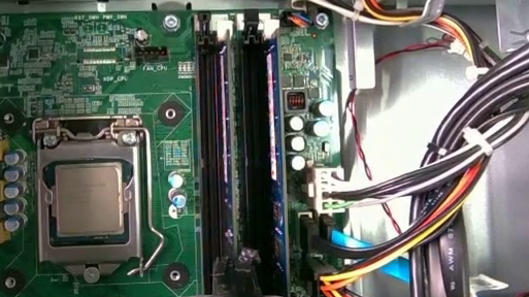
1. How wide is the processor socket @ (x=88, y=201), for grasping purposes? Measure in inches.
1.2 inches
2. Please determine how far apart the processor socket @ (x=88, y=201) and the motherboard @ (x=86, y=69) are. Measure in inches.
2.4 inches
